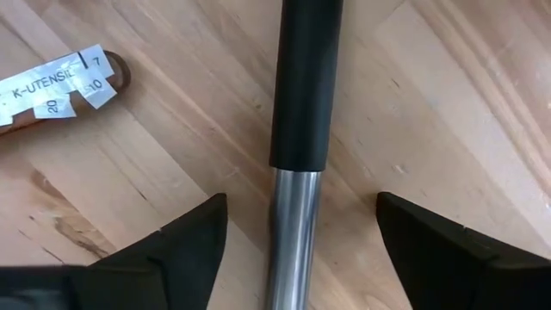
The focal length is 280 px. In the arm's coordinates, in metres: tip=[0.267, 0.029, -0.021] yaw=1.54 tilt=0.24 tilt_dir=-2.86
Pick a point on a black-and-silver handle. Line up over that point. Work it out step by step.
Black-and-silver handle: at (311, 16)
Going straight down, the gripper lands at: (307, 202)
Gap right in the picture ≈ 0.000 m
Gap up in the picture ≈ 0.062 m
Picture right, in the arm's axes = (cos(yaw), sin(yaw)) = (cos(1.54), sin(1.54)) = (0.031, 1.000)
Picture up, in the arm's axes = (-sin(yaw), cos(yaw)) = (-1.000, 0.031)
Move = gap right × picture right + gap up × picture up = 0.000 × (0.031, 1.000) + 0.062 × (-1.000, 0.031) = (-0.062, 0.002) m
New position = tip + move = (0.267, 0.029) + (-0.062, 0.002) = (0.205, 0.031) m
Distance to move = √((-0.062)² + 0.002²) = 0.062 m
Already lined up (within 0.02 m)? 0.062 ≥ 0.02, so no
